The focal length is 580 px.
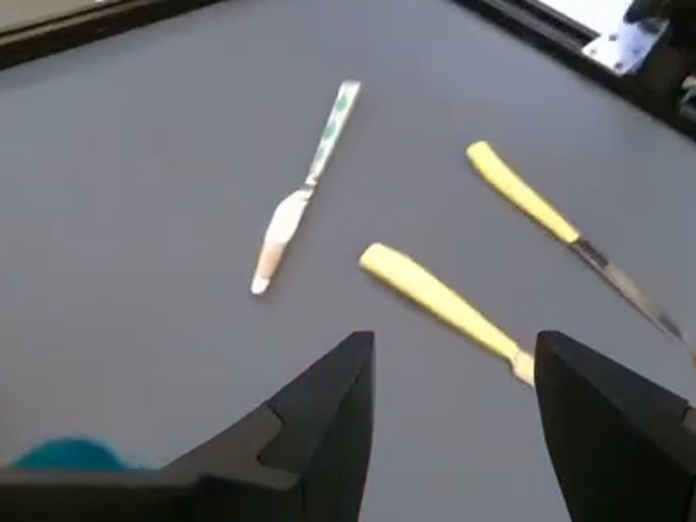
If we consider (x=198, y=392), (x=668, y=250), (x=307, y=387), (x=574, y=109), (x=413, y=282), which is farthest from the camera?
(x=574, y=109)

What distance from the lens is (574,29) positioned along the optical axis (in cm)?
61.5

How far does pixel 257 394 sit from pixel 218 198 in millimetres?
142

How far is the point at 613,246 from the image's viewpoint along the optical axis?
42.0cm

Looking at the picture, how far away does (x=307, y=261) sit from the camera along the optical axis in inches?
14.35

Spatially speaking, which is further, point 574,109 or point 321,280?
point 574,109

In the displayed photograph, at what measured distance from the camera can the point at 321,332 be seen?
0.334m

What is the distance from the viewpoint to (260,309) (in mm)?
338

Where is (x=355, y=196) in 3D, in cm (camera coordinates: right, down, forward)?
(0.6, -4.5, 40.8)

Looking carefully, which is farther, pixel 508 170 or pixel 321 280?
pixel 508 170

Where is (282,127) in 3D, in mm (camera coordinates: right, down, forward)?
(-49, -101, 441)

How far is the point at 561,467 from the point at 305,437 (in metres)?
0.047

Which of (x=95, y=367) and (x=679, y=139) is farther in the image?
(x=679, y=139)

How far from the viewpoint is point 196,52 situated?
48.4 cm

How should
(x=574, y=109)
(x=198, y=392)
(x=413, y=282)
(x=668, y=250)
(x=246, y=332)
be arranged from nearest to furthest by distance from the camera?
1. (x=198, y=392)
2. (x=246, y=332)
3. (x=413, y=282)
4. (x=668, y=250)
5. (x=574, y=109)

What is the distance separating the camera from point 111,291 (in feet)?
1.081

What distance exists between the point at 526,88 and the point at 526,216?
183 millimetres

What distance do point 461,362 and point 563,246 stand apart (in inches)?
5.42

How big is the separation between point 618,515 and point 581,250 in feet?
1.199

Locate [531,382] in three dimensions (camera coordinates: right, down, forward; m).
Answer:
(0.108, 0.071, 0.332)

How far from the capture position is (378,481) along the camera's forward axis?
0.285 meters

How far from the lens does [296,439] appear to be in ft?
0.216

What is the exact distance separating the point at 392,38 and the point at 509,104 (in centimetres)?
13.4
